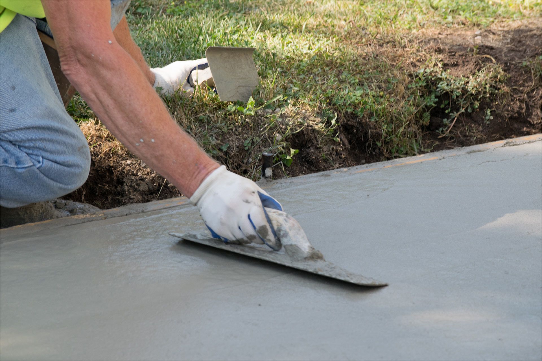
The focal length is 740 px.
**Roughly how far is the white work glove at pixel (236, 209) from the trowel blade at pixel (285, 260) in the actual scene (centimeters)?**
Around 10.9 cm.

**Jaw opening for the white work glove at pixel (236, 209) (centimeters)?**
It measures about 10.4 cm.

**Tell me how far it is between the second white glove at pixel (176, 76) and the steel trowel at pixel (286, 250). Measure in centimeters.**
81.2 cm or so.

**What is the maximum extent of the trowel blade at pixel (285, 260) (centimeters)?**
It measures roughly 33.4 cm.

**Depth reading at the white work glove at pixel (236, 209) (centimeters)?**
113.2 cm or so.

